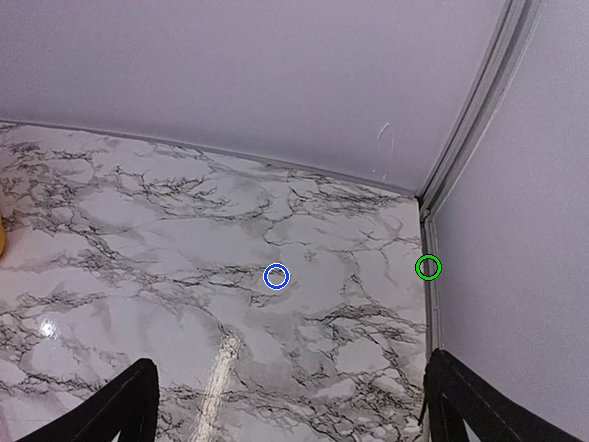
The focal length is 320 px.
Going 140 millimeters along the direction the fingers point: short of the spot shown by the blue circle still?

Yep

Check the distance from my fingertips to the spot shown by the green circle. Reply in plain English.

The spot shown by the green circle is 346 millimeters away.

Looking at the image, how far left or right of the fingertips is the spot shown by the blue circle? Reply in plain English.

11 millimeters to the left or so.

